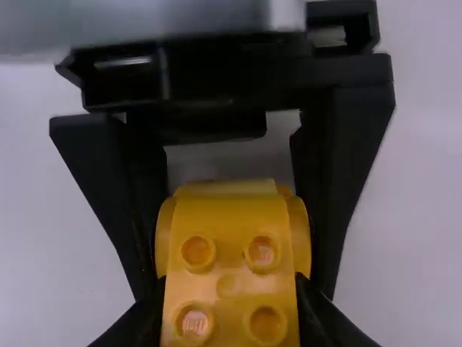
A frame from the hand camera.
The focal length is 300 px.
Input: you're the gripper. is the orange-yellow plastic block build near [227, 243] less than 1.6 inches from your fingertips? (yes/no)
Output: Yes
